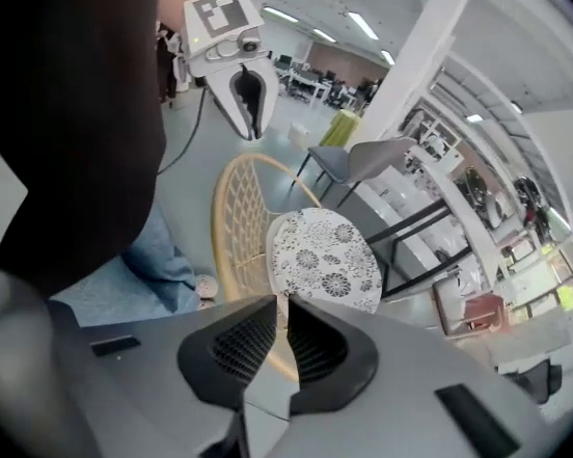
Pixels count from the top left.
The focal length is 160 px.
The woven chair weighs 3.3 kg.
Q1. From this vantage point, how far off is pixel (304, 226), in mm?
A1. 556 millimetres

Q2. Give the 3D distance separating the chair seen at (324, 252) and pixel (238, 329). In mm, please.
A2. 493 millimetres

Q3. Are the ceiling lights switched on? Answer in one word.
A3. Yes

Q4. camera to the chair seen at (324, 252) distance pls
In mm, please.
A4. 536 millimetres

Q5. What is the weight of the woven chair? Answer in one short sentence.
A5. The woven chair weighs 3.3 kg.

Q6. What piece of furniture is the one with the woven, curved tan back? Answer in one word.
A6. Chair

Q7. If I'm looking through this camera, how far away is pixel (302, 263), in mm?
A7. 499 millimetres

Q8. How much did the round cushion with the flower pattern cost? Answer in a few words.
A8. Can't tell from the photo.

